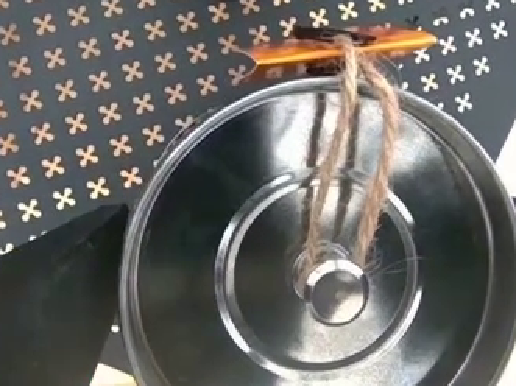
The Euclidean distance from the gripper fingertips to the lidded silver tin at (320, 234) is 1.2 cm.
